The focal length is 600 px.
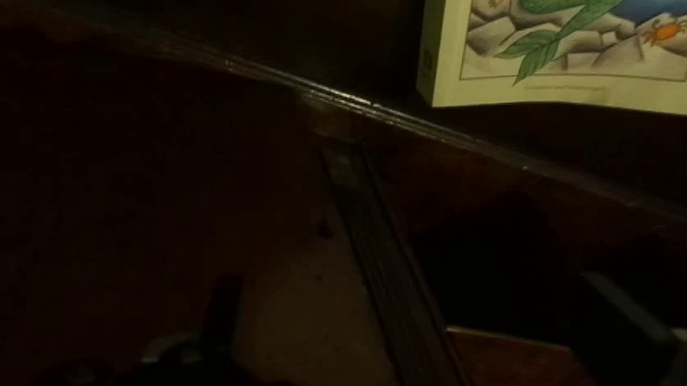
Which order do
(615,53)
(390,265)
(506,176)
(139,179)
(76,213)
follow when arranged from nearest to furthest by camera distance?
(76,213) → (139,179) → (390,265) → (615,53) → (506,176)

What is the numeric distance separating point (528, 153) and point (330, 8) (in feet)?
0.510

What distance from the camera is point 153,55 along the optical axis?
0.877ft

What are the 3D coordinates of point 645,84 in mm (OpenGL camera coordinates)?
(141, 50, -297)

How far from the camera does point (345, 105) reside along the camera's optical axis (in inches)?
12.16

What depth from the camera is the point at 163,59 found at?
0.269 m

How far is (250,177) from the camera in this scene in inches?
9.22

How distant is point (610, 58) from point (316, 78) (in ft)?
0.449

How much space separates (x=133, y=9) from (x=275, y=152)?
0.087 meters

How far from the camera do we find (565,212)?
40.3 cm

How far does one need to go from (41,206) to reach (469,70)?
198 millimetres

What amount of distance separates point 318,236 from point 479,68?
0.403 feet

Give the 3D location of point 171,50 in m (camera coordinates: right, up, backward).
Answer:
(-0.077, 0.064, -0.268)

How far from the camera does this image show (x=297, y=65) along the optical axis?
0.960ft

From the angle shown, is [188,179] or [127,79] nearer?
[188,179]

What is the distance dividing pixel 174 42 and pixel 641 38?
210mm

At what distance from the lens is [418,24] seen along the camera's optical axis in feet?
0.961

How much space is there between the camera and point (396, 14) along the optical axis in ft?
0.943

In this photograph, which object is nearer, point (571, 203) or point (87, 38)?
point (87, 38)

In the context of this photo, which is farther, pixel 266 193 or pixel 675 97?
pixel 675 97

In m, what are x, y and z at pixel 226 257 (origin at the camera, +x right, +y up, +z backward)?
(-0.039, -0.021, -0.195)

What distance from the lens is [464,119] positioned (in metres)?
0.337

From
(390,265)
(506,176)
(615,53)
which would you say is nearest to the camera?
(390,265)
